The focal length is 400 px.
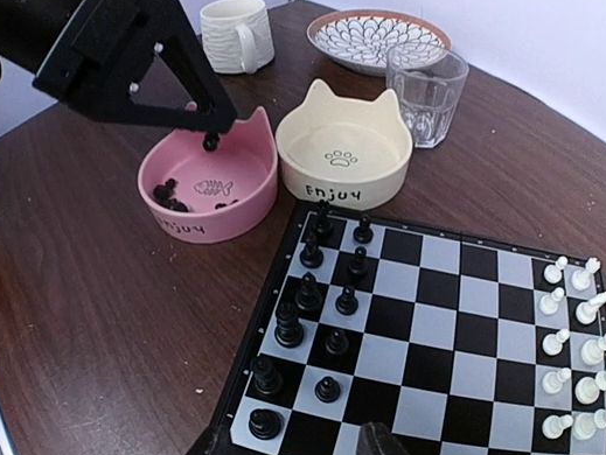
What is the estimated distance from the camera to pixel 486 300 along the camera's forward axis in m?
0.27

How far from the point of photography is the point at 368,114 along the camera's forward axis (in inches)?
15.67

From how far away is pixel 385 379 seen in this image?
0.779ft

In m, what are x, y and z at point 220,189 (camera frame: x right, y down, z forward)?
(-0.076, -0.035, 0.359)

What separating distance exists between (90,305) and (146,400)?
4.00 inches

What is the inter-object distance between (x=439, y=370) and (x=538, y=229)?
18.7 cm

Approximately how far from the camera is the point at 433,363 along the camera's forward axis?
9.55 inches

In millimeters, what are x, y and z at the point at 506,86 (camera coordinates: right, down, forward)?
(293, -202, 497)

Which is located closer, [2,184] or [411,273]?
[411,273]

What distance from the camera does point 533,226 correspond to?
33.3cm

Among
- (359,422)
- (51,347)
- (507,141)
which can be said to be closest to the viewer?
(359,422)

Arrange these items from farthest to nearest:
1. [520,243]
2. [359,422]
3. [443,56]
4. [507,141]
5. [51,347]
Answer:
[507,141], [443,56], [520,243], [51,347], [359,422]

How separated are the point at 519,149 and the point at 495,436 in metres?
0.32

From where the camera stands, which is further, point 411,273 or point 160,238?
point 160,238

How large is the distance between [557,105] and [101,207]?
60.6cm

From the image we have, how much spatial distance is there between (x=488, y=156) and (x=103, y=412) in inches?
17.05

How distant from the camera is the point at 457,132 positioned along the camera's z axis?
42.3cm

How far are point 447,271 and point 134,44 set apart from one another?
0.839ft

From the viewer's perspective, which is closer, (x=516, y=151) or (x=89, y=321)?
(x=89, y=321)

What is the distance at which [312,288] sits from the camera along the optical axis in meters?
0.27

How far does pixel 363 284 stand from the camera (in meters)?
0.28

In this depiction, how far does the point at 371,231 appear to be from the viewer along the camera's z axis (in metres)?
0.31

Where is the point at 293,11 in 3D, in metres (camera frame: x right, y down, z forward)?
(-0.015, -0.411, 0.677)
